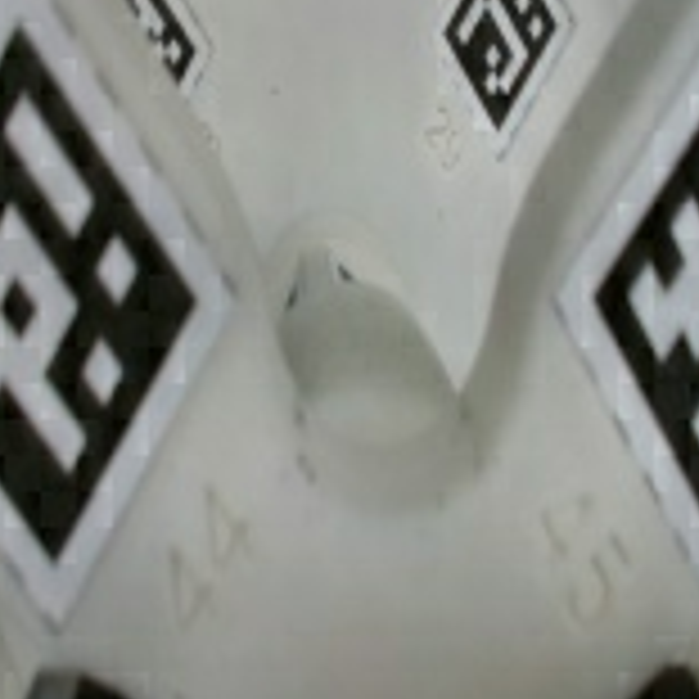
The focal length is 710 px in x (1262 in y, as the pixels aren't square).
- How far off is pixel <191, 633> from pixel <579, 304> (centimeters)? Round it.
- ~4 centimeters.
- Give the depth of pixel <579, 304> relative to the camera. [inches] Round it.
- ~2 inches.
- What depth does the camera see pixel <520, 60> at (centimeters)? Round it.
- ~18 centimeters.
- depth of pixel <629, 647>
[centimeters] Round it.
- ~6 centimeters.
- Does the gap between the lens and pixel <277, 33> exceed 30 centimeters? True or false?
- False.
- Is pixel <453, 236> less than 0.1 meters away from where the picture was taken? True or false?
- False.
